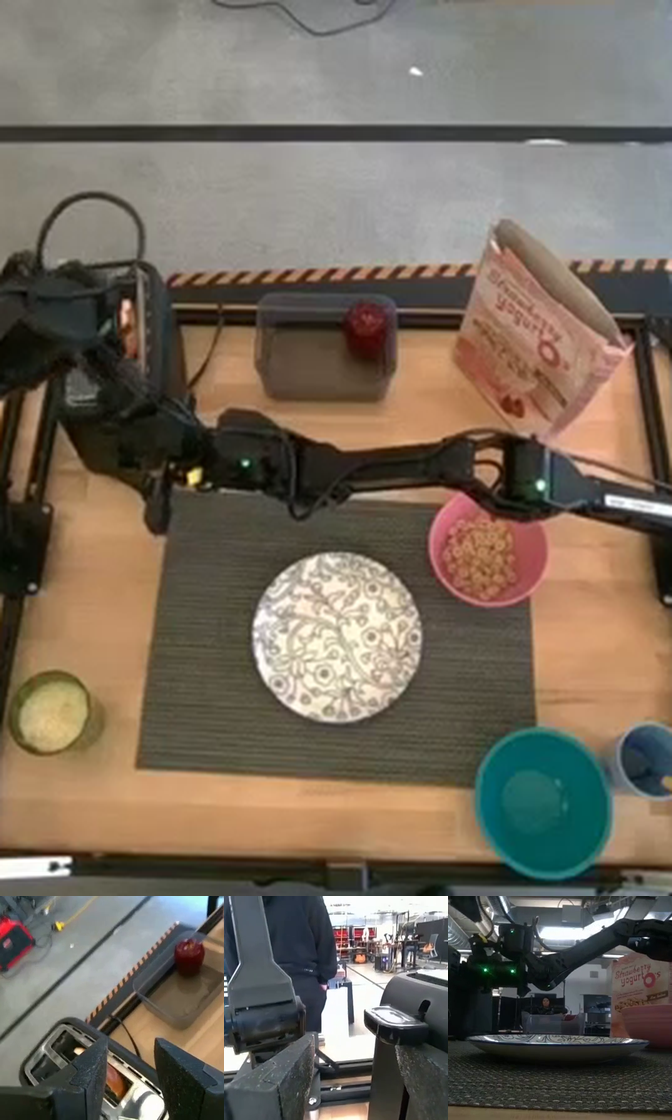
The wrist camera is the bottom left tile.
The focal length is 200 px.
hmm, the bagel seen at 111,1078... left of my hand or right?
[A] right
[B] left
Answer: B
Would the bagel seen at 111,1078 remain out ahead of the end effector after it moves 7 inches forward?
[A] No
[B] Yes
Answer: A
